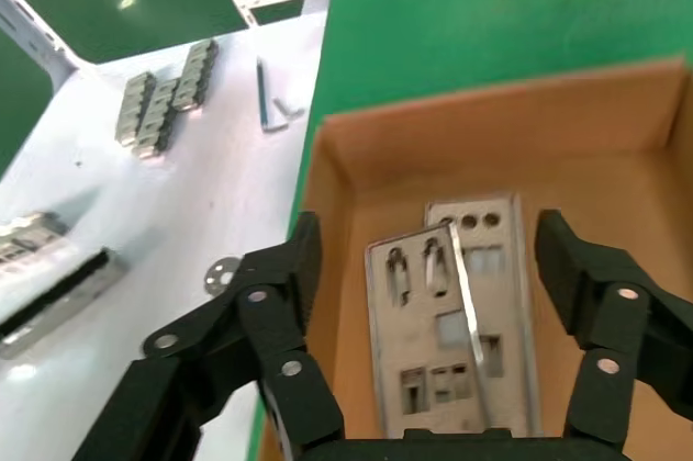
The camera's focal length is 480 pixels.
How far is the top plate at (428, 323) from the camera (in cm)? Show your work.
Actual size ≈ 4.9 cm
Edge pixels: (371, 338), (477, 325)
Size in pixels = √((477 − 371)² + (338 − 325)²) = 107 px
Distance from the camera = focal length × actual size / size in pixels = 480 × 4.9 / 107 = 22.0 cm
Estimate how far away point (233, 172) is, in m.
0.494
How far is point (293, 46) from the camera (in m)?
0.592
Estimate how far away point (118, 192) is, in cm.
52.8
